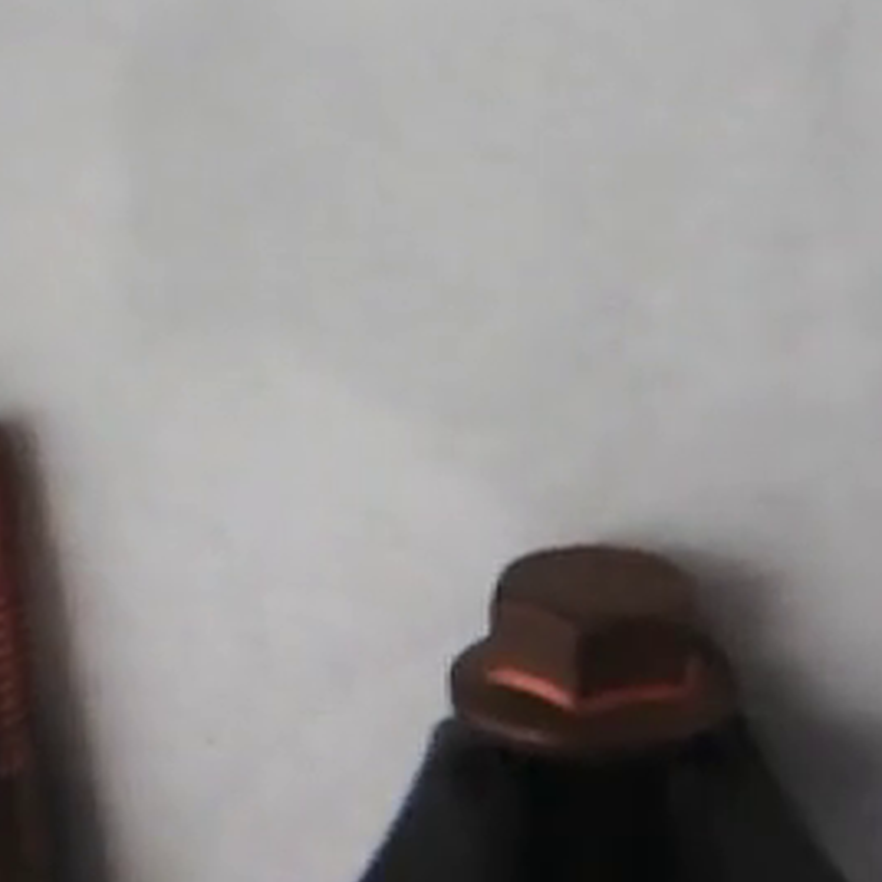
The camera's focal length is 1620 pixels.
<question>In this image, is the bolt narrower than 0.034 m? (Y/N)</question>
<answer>Y</answer>
